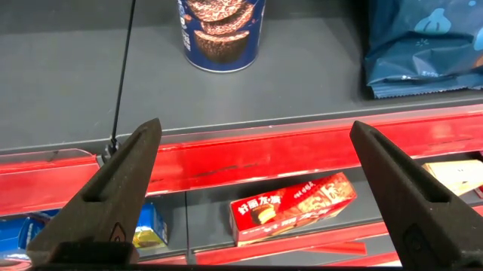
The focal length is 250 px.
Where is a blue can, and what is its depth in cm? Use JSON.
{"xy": [220, 22], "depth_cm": 18.1}
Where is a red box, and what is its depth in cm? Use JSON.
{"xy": [284, 209], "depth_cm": 45.3}
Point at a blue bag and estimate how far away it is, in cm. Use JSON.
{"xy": [425, 56], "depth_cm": 17.6}
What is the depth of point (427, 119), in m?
0.20
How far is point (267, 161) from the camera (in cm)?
18.9
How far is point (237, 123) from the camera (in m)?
0.18
